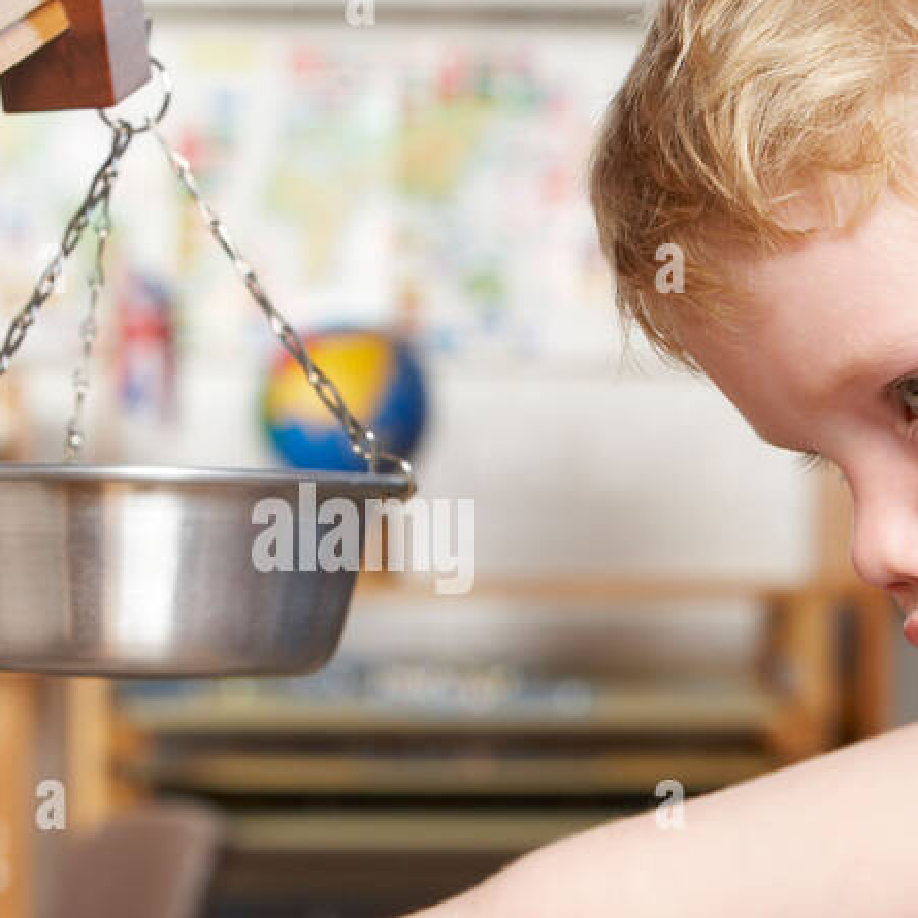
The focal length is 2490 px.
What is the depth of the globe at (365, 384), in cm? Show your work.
Edge pixels: (260, 398), (429, 398)
Physical size ≈ 25.2 cm
Apparent size = 429 - 260 = 169 px
Distance = focal length × physical size / apparent size = 2490 × 25.2 / 169 = 371.3 cm
